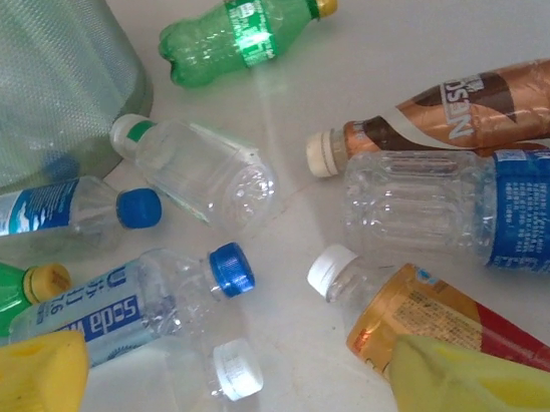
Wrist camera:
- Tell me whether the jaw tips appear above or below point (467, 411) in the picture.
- Above
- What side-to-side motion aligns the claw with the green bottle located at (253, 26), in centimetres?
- 1.1 cm right
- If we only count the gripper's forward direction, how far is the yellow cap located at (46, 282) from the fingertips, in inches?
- Roughly 6.3 in
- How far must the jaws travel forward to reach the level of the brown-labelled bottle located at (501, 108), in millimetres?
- Roughly 147 mm
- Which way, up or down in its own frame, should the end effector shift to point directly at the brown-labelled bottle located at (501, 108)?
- Up
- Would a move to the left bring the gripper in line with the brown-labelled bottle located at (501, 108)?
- Nope
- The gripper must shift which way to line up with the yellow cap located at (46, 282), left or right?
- Left
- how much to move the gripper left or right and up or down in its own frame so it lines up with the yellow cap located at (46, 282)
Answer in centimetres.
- 13.9 cm left / 10.1 cm down
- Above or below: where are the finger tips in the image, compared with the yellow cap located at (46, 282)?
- Below
